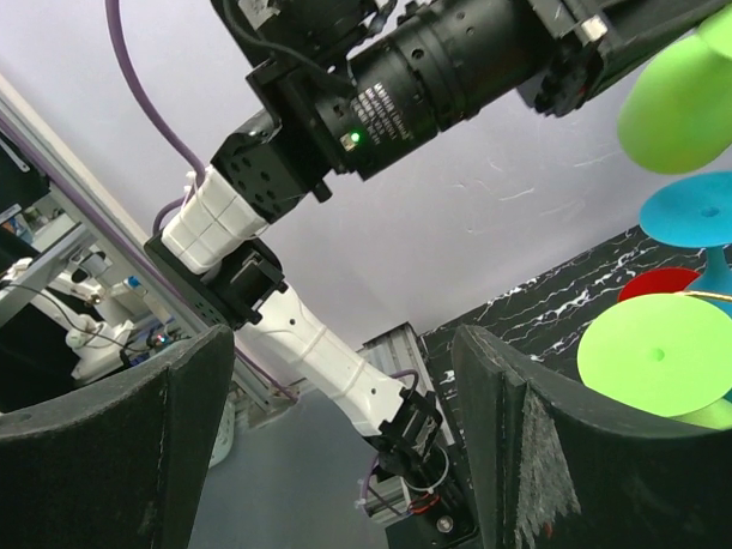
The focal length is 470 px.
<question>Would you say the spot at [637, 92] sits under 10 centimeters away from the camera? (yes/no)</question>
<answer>No</answer>
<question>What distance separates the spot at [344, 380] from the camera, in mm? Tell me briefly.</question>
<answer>Measured from the camera, the spot at [344, 380] is 515 millimeters away.</answer>
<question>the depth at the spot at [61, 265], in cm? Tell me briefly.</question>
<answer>The spot at [61, 265] has a depth from the camera of 85.1 centimeters.</answer>
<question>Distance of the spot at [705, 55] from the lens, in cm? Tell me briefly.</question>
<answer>The camera is separated from the spot at [705, 55] by 26.7 centimeters.</answer>
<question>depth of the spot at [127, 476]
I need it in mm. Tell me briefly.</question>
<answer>The camera is separated from the spot at [127, 476] by 79 millimeters.</answer>
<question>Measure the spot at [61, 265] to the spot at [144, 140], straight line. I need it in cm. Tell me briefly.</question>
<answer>The straight-line distance between the spot at [61, 265] and the spot at [144, 140] is 34.9 centimeters.</answer>
